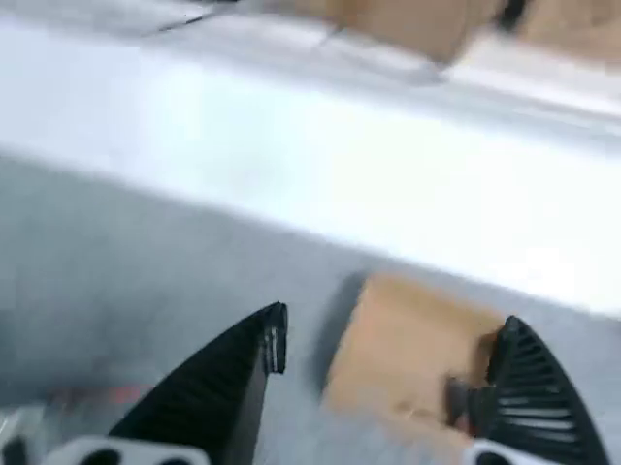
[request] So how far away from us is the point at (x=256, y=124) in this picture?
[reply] 48.6 centimeters.
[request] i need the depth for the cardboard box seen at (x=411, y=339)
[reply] 47.7 centimeters.
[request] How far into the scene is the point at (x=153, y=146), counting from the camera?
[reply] 54.4 centimeters.
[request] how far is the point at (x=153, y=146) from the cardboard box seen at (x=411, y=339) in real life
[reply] 38.5 centimeters.
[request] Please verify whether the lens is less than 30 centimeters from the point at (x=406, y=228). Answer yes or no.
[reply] No.
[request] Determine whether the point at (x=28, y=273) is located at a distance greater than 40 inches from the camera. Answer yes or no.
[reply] No.
